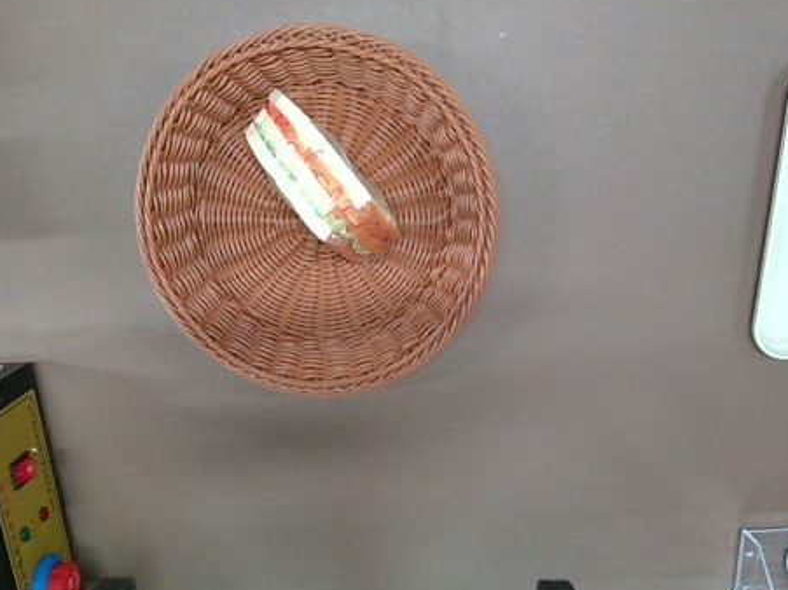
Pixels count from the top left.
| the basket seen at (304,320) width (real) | 28.8 cm |
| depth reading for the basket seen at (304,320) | 61.3 cm |
